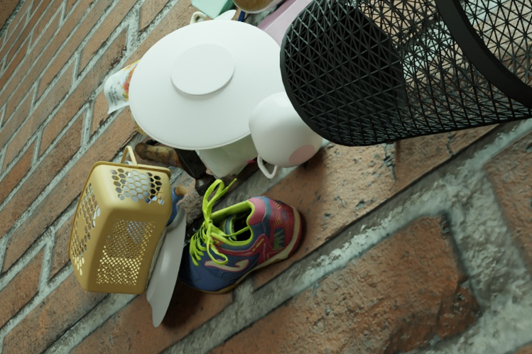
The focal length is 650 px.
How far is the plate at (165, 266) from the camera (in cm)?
95.5
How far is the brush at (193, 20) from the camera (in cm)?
125.2
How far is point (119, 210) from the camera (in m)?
0.932
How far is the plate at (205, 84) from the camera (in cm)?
90.8
